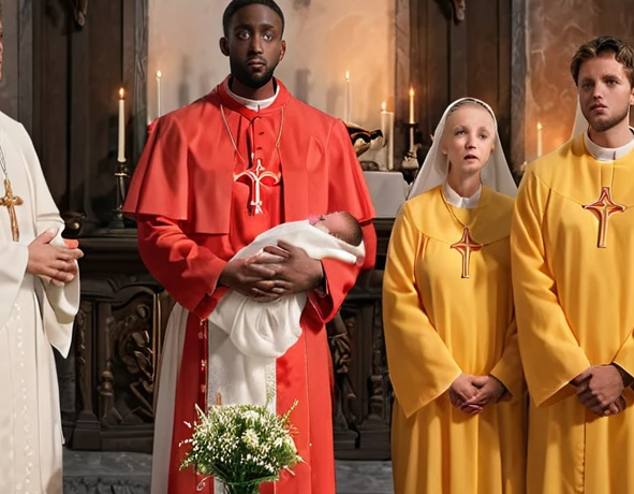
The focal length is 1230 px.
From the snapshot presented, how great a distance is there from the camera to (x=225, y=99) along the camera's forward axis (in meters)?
4.27

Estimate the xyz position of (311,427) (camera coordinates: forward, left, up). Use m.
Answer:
(4.16, 0.02, -0.60)

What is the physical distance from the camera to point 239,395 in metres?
4.06

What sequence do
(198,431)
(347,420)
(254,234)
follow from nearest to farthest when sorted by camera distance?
(198,431), (254,234), (347,420)

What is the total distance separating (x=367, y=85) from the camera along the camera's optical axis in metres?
7.89

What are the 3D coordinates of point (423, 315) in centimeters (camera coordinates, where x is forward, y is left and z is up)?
(427, -37, -23)

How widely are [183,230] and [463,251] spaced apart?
98 centimetres

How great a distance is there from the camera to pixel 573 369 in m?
4.04

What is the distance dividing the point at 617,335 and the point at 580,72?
90 centimetres

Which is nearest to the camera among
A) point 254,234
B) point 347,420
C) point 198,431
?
point 198,431

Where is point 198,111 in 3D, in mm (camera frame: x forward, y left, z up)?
(4289, 416, 478)

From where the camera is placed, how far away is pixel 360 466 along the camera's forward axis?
686 cm

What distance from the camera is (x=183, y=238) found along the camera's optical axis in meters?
4.10

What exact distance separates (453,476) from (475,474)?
8 cm

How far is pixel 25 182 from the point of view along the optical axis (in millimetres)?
4301

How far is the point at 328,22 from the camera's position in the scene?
311 inches

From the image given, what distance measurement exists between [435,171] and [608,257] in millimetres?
679

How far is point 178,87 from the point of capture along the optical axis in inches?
311

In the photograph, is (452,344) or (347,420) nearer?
(452,344)

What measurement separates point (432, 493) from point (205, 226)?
119cm

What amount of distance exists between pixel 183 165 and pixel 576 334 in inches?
57.1

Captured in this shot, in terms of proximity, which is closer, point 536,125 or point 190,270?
point 190,270
